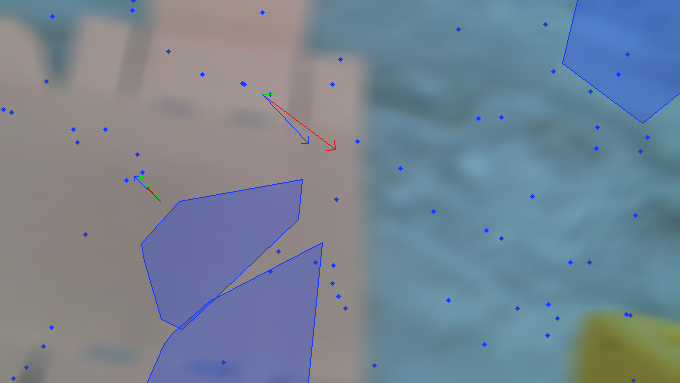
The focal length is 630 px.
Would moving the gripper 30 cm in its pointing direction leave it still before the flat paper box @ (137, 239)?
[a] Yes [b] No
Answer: [b] No
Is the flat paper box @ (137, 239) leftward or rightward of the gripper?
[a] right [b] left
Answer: [b] left
